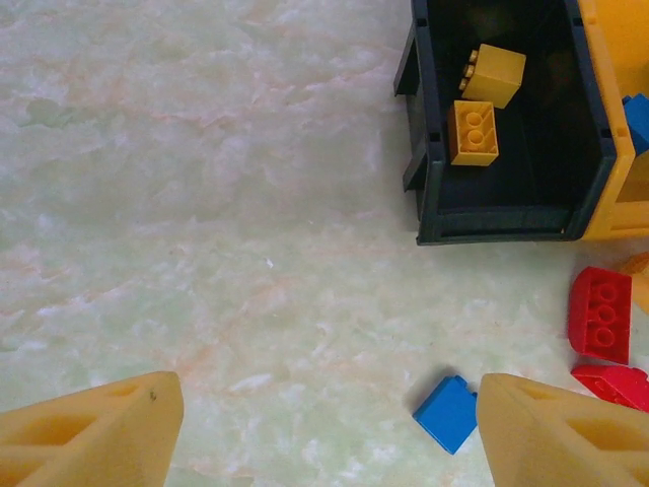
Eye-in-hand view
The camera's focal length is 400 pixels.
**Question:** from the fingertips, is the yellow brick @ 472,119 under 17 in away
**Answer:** yes

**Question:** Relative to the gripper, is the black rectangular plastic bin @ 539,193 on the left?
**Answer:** no

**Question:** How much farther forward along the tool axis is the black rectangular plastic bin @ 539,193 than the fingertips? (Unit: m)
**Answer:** The black rectangular plastic bin @ 539,193: 0.23 m.

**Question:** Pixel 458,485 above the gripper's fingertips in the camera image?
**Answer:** No.

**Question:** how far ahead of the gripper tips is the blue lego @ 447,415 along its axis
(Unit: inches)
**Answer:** I'd say 4 in.

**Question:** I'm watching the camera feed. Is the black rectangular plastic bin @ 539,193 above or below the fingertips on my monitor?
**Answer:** In the shot, the black rectangular plastic bin @ 539,193 is above the fingertips.

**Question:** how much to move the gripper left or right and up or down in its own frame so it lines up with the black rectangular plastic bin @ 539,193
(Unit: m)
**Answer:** It's 0.17 m to the right and 0.05 m down in the gripper's frame.

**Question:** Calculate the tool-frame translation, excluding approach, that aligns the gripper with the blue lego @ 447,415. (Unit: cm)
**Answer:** To line the gripper up with the blue lego @ 447,415 in its own frame, it should move 8 cm to the right and 16 cm down.

